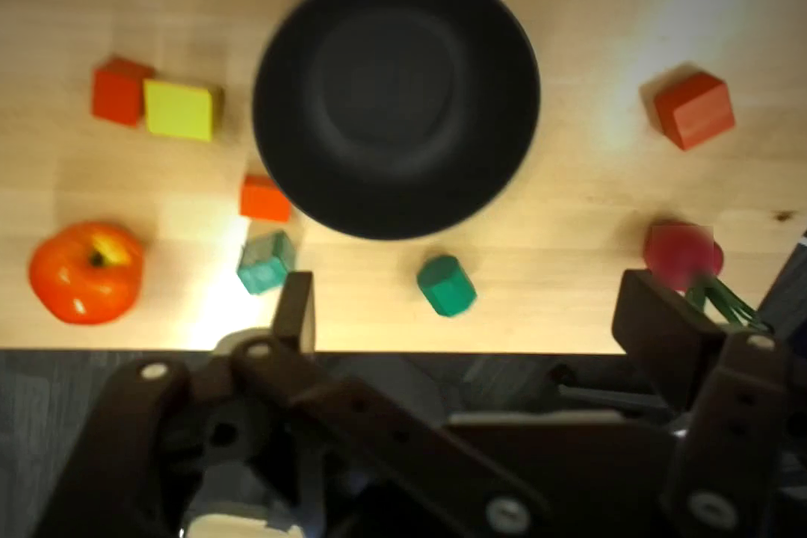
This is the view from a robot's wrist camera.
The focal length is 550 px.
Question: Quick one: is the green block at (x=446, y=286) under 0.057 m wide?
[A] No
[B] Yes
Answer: B

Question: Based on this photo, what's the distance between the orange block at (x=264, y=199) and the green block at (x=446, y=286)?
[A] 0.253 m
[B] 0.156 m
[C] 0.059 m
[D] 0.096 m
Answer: B

